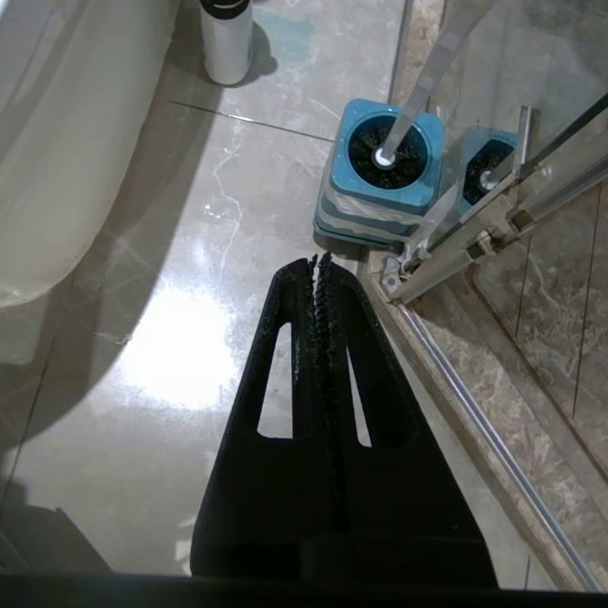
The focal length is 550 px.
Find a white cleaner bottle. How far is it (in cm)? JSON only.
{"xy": [225, 35], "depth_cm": 61.7}
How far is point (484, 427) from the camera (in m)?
0.594
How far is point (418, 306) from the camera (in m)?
0.618
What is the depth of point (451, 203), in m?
0.476
